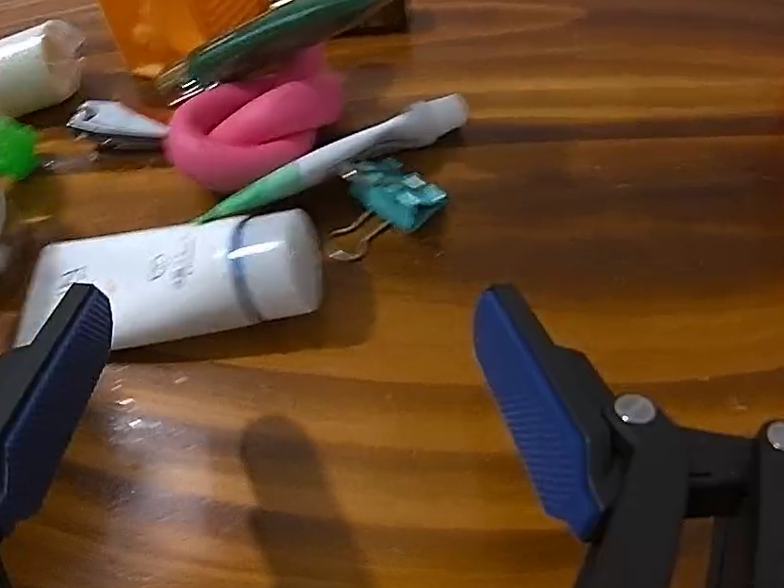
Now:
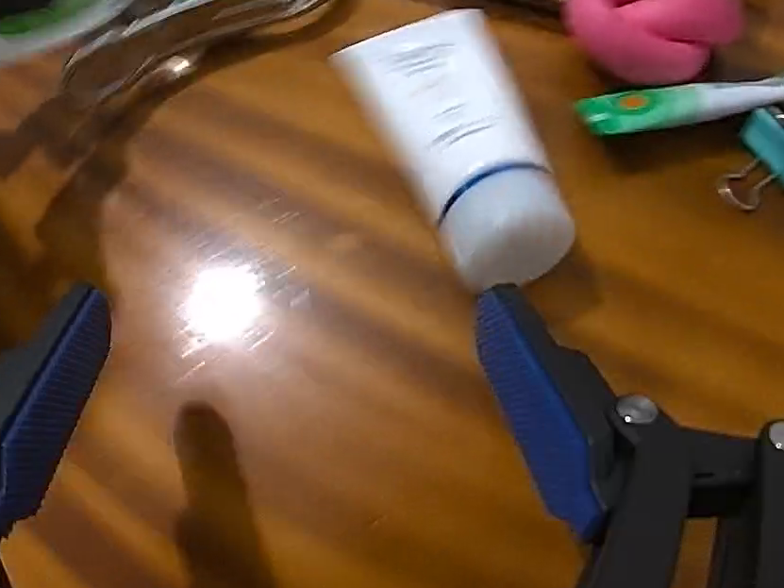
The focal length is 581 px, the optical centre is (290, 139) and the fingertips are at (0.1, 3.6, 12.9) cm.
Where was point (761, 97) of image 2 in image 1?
[335, 158]
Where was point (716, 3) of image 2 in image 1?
[301, 91]
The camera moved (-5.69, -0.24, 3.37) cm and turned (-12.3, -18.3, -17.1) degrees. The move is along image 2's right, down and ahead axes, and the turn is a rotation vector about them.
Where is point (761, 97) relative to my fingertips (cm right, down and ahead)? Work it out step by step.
In image 1: (335, 158)
Lens distortion: too large to triangulate
Depth by eye: about 12.7 cm
Right of the camera: about 13.7 cm
Down from the camera: about -1.2 cm
From the fingertips = (right, down, depth) - fingertips = (13.7, -1.2, 12.7) - (0.1, 3.6, 12.9) = (13.6, -4.8, -0.2) cm
Would the fingertips close on that exact spot? no
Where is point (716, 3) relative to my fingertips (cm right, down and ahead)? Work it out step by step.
In image 1: (301, 91)
Lens distortion: too large to triangulate
Depth by eye: about 13.6 cm
Right of the camera: about 12.8 cm
Down from the camera: about -4.1 cm
From the fingertips = (right, down, depth) - fingertips = (12.8, -4.1, 13.6) - (0.1, 3.6, 12.9) = (12.7, -7.7, 0.7) cm
Would the fingertips close on that exact spot? no
